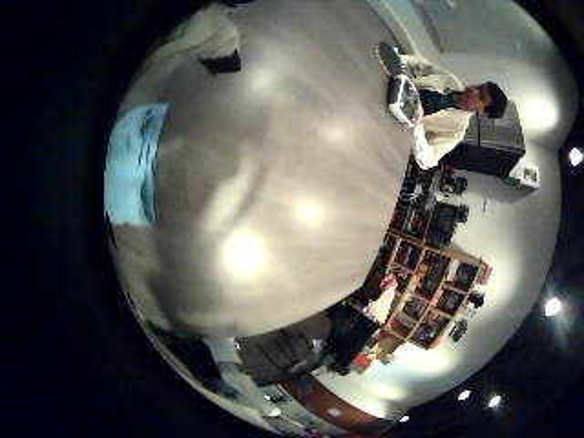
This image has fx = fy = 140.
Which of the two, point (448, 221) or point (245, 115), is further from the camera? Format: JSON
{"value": "point (448, 221)"}
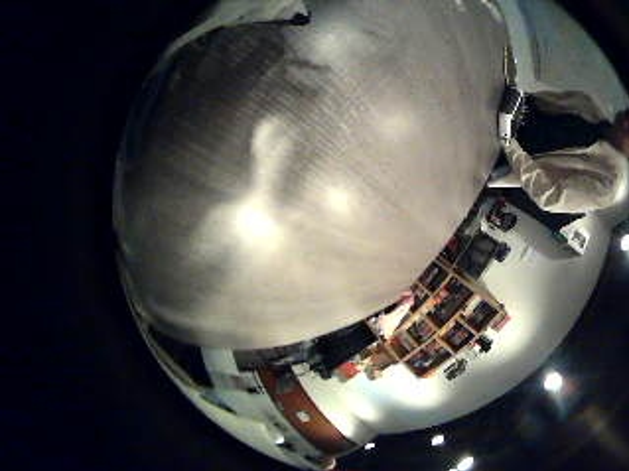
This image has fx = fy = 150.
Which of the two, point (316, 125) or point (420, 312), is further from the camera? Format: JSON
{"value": "point (420, 312)"}
